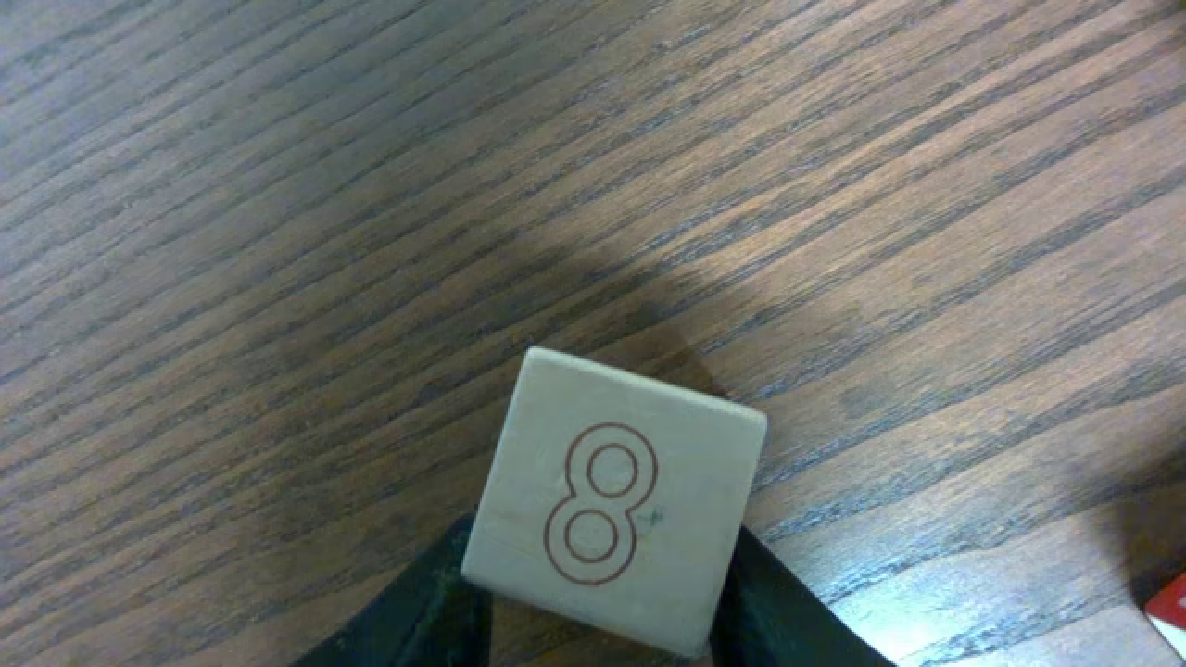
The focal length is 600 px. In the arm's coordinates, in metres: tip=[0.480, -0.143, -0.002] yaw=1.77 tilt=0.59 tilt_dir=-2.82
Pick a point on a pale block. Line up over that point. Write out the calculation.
Pale block: pixel (612, 508)
Where the gripper would land: (591, 547)
Gap right in the image ≈ 0.005 m
Gap up in the image ≈ 0.010 m
Image right, in the arm's axes = (cos(yaw), sin(yaw)) = (cos(1.77), sin(1.77)) = (-0.198, 0.980)
Image up, in the arm's axes = (-sin(yaw), cos(yaw)) = (-0.980, -0.198)
Move = gap right × image right + gap up × image up = 0.005 × (-0.198, 0.980) + 0.010 × (-0.980, -0.198) = (-0.011, 0.003) m
Goal = tip + move = (0.480, -0.143) + (-0.011, 0.003) = (0.469, -0.140) m
Length of the move = √((-0.011)² + 0.003²) = 0.011 m
Lined up to begin with (within 0.02 m)? 0.011 < 0.02, so yes
